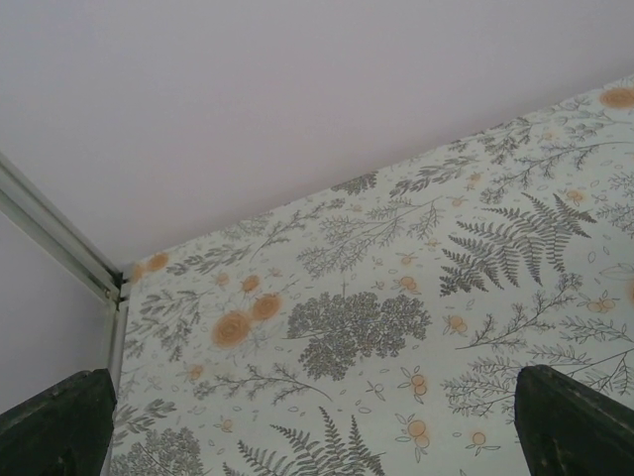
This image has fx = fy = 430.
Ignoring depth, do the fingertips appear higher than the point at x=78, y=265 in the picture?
no
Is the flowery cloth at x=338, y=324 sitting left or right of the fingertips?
right
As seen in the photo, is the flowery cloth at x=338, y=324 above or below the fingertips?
above
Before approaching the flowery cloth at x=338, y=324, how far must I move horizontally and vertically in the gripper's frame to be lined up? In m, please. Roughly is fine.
0.03 to the right, then 0.17 down
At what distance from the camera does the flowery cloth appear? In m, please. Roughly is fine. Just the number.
0.39
